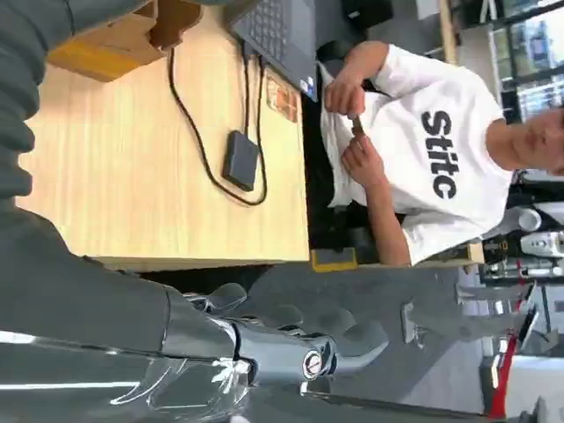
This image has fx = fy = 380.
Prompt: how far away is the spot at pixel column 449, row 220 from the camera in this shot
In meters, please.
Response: About 0.984m.

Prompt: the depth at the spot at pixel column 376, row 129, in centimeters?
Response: Roughly 96.1cm.

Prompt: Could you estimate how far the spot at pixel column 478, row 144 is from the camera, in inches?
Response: Around 37.6in.

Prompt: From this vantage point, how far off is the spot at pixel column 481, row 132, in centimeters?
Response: The depth is 95.4cm.

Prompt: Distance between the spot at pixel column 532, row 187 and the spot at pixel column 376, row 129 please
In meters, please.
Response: 1.226m or so.

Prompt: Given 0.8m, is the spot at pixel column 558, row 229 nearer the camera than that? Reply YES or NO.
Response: NO

